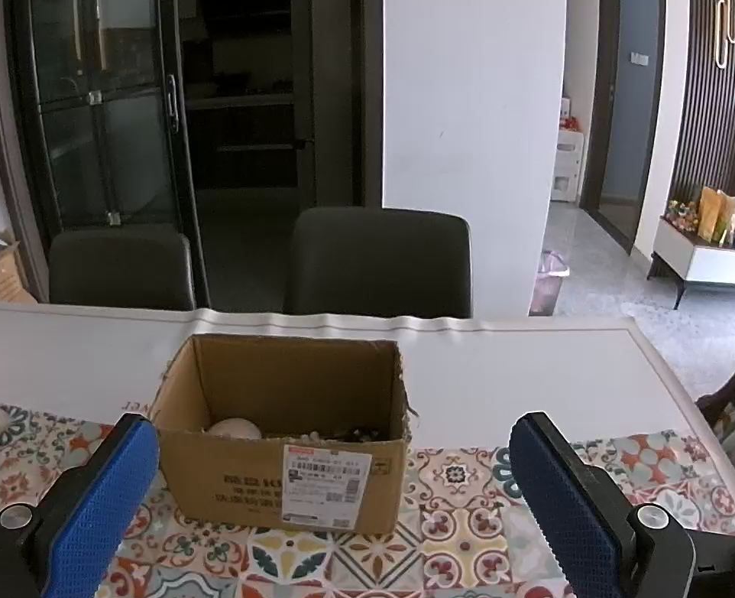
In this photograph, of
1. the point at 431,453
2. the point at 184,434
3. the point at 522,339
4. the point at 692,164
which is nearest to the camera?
the point at 184,434

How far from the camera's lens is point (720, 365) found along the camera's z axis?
1818 mm

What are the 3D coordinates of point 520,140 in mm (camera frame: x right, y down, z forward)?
(523, -528, 1468)

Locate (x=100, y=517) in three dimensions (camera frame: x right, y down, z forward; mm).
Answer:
(-55, 47, 80)

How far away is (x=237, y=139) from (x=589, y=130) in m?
2.76

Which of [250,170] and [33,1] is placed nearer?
[33,1]

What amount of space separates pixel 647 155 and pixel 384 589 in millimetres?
2986

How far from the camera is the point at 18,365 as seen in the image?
2.136 feet

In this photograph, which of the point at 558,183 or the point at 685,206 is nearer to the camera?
the point at 685,206

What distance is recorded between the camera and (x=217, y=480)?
0.41 metres

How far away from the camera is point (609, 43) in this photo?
9.635 feet

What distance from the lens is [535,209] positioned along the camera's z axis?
1597mm

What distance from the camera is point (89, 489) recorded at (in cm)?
7.9

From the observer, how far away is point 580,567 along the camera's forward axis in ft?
0.26

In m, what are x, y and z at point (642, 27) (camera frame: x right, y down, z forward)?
(2.103, -1.982, 2.645)

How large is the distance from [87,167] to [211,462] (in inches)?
67.80

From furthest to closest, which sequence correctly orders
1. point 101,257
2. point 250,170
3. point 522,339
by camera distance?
point 250,170 → point 101,257 → point 522,339

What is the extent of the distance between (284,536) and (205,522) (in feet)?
0.30

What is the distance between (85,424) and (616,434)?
740mm

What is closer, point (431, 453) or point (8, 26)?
point (431, 453)

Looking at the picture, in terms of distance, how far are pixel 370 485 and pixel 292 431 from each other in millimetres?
188

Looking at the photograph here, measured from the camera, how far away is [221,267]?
8.173ft

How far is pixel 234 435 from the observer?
1.685 feet
